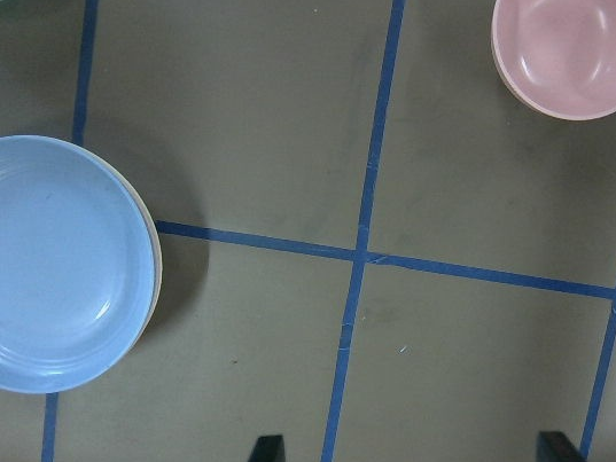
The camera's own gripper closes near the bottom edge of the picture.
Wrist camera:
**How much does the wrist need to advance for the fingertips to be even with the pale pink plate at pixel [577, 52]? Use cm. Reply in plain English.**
About 31.0 cm along the axis.

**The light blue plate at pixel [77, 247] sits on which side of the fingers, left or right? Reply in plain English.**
Left, as far as I can tell.

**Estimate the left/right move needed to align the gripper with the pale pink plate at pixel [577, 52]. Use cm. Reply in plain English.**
Just about 16.0 cm right.

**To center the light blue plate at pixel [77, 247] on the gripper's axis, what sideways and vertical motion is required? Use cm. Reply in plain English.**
It's 25.8 cm left and 4.3 cm up in the gripper's frame.

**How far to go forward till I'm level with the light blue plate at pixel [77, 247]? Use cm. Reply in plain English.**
The light blue plate at pixel [77, 247]: 28.6 cm.

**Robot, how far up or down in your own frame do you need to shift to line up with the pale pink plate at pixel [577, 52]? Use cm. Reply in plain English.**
Estimate: 20.6 cm up.

